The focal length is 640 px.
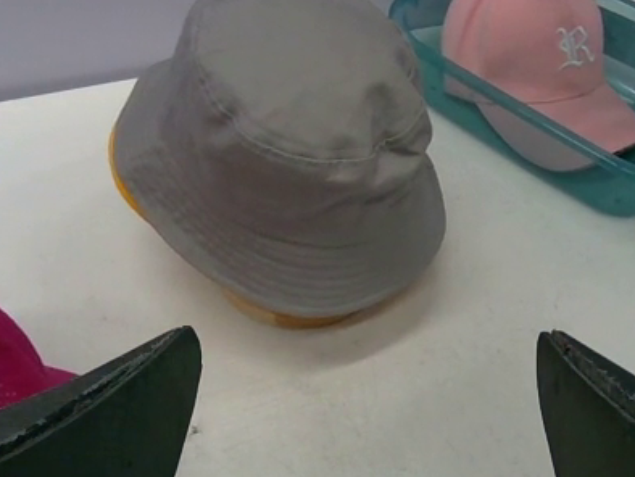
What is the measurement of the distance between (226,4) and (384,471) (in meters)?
0.321

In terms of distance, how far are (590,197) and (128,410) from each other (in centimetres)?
55.8

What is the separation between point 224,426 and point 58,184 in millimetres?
290

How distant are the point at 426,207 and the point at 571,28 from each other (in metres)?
0.301

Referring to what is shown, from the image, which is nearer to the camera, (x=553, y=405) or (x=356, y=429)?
(x=553, y=405)

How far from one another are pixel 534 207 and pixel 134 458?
54.1cm

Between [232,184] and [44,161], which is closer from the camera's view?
[232,184]

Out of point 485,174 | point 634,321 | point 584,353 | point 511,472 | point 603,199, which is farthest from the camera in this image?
point 485,174

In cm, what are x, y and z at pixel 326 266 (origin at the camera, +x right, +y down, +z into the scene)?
(0.7, 1.9, 42.3)

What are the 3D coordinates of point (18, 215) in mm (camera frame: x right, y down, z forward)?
(-260, -19, 587)

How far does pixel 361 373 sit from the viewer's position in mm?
488

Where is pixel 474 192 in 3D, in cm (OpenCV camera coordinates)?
(15.3, -4.4, 60.6)

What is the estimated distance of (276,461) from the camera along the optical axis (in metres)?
0.445

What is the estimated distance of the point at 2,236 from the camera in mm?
573

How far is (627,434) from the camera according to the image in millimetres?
87

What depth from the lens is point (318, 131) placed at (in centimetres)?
35.5

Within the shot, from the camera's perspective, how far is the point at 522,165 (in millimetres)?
627

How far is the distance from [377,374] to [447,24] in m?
0.400

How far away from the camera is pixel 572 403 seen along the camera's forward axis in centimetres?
11.4

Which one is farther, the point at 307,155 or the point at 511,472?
the point at 511,472

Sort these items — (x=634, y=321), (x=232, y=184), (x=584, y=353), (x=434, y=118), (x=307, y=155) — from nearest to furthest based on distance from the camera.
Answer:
1. (x=584, y=353)
2. (x=307, y=155)
3. (x=232, y=184)
4. (x=634, y=321)
5. (x=434, y=118)

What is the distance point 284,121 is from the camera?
35.1cm

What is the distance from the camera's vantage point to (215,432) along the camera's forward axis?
0.460 meters
